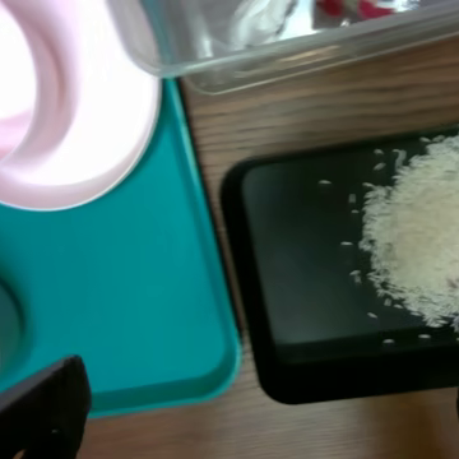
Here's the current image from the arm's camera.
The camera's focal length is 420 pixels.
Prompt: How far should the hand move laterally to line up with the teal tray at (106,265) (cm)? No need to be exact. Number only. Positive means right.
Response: -14

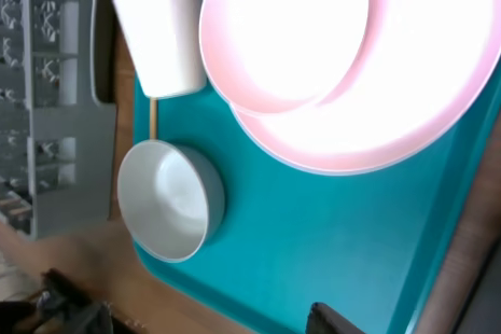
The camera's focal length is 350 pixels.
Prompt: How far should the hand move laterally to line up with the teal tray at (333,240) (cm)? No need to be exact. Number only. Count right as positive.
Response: 10

